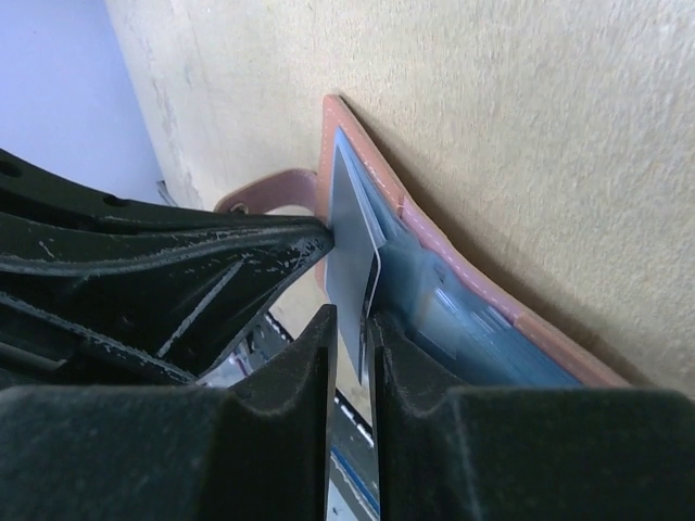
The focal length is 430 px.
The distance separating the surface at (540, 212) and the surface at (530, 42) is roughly 3.4 centimeters.
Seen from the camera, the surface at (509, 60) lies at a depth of 8.7 centimeters.
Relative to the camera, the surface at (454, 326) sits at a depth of 12.1 centimeters.
